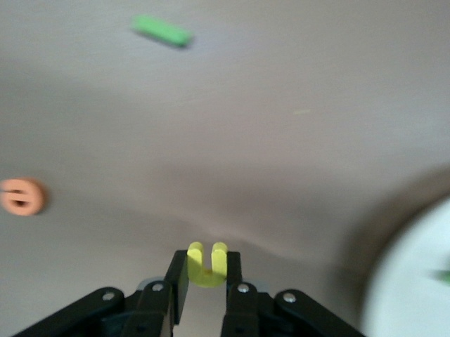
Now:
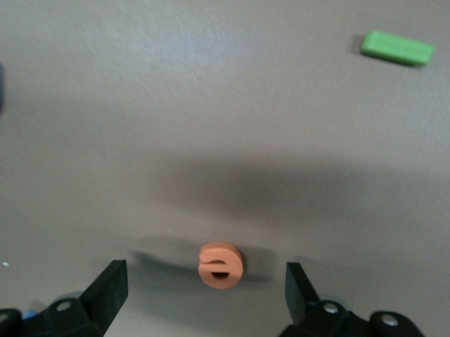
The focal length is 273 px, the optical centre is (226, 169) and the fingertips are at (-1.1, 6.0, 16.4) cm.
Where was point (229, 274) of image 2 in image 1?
[29, 204]
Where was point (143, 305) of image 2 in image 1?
out of view
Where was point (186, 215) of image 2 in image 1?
out of view
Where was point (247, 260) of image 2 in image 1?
[48, 194]
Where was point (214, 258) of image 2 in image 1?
[16, 188]
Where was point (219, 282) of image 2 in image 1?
[20, 209]
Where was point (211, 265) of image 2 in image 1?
[12, 193]
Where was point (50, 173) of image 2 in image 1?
out of view
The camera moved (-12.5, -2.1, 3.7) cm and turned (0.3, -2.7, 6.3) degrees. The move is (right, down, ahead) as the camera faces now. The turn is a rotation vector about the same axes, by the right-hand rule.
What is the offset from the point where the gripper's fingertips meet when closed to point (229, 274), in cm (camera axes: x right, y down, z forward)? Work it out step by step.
Match in image 1: (29, 204)
Lens distortion: small
With the camera's turn undone = (29, 204) rotated by (-0.3, 2.7, -6.3) degrees = (53, 224)
Parallax in x = 53 − 229 = -176 px
Pixels from centre = 53 − 226 = -173 px
Depth = (focal length × move right − pixels from centre × move ahead) / parallax = (273 × (-12.5) − (-173) × 3.7) / (-176) = (-3412.5 − (-640.1)) / (-176) = -2772.4 / (-176) = 15.8 cm
Right of the camera = (x − centre x) × depth / focal length = (229 − 226) × 15.8 / 273 = 0.2 cm
Down from the camera = (y − centre y) × depth / focal length = (274 − 169) × 15.8 / 273 = 6.1 cm
Offset = (right, down, depth) − fingertips = (0.2, 6.1, 15.8) − (-1.1, 6.0, 16.4) = (1.3, 0.1, -0.6) cm
If I closed now, would that point be between the fingertips? yes
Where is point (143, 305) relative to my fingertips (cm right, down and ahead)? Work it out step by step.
Match in image 1: out of view, so can't triangulate
Depth by eye ≈ 16.7 cm
Right of the camera = (x − centre x) × depth / focal length = (143 − 226) × 16.7 / 273 = -5.1 cm
Down from the camera = (y − centre y) × depth / focal length = (305 − 169) × 16.7 / 273 = 8.3 cm
Offset = (right, down, depth) − fingertips = (-5.1, 8.3, 16.7) − (-1.1, 6.0, 16.4) = (-4.0, 2.3, 0.3) cm
If I closed now, would that point be between the fingertips? no
